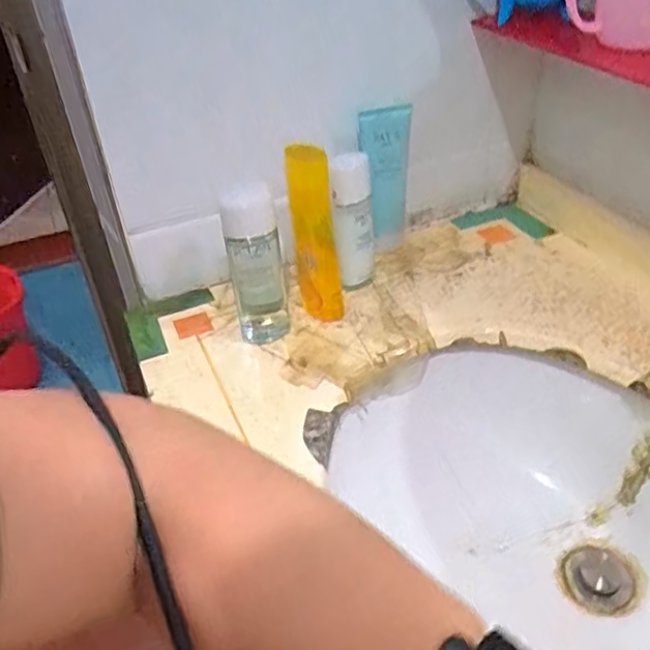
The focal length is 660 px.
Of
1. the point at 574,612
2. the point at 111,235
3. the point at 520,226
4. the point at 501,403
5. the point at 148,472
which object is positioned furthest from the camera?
the point at 520,226

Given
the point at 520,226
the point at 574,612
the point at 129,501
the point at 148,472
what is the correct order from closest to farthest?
1. the point at 129,501
2. the point at 148,472
3. the point at 574,612
4. the point at 520,226

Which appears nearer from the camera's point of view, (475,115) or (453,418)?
(453,418)

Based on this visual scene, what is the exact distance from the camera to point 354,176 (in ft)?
2.17

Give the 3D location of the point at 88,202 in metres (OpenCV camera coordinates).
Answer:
(-0.237, -0.123, 0.659)

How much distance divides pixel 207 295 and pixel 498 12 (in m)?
0.44

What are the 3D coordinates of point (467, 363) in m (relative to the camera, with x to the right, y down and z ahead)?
(0.142, 0.039, 0.658)

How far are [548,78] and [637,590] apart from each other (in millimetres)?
565

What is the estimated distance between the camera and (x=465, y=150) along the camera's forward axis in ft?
2.78

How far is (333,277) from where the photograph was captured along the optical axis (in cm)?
67.3

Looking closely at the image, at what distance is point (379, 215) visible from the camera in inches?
30.53

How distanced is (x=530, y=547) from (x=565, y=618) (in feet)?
0.27

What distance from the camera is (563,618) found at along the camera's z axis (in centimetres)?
57.7

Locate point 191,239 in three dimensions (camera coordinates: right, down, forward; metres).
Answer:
(-0.148, -0.095, 0.732)

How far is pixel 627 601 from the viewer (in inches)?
24.00

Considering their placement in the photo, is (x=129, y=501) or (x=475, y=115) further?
(x=475, y=115)

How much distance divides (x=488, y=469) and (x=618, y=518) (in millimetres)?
131

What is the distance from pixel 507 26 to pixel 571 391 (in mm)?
412

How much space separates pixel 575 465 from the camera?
0.65 m

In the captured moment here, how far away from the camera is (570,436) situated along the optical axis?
647 millimetres

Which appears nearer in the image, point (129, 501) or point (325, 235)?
point (129, 501)

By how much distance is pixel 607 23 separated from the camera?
0.58m

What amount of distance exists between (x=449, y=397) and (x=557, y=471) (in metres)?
0.13
